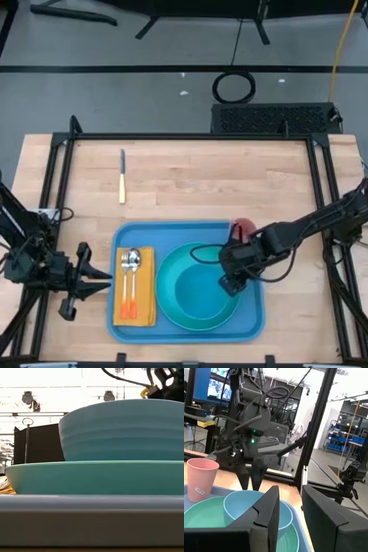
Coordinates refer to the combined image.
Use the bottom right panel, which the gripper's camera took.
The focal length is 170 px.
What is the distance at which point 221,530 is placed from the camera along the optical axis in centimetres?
3.5

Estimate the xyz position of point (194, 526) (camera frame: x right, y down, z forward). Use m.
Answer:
(-0.170, 0.140, 0.340)

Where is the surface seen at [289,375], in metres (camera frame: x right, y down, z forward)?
(0.437, -2.731, 5.384)

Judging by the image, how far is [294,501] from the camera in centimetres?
63.3

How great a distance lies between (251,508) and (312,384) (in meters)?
5.89

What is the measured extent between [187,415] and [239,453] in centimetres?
103.8

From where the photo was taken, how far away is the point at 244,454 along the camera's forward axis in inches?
16.38

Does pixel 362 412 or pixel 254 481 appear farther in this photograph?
pixel 362 412

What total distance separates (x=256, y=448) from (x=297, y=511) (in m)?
0.27

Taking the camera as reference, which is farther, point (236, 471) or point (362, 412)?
point (362, 412)

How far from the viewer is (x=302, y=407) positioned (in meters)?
5.34

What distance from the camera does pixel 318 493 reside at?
0.09 m

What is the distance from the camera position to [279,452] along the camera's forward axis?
0.76m

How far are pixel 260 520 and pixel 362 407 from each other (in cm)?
696.0

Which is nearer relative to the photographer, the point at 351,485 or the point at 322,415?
the point at 322,415

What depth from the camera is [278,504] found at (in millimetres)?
87

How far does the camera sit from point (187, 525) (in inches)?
12.90

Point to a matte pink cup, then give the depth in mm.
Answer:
(202, 479), 422 mm
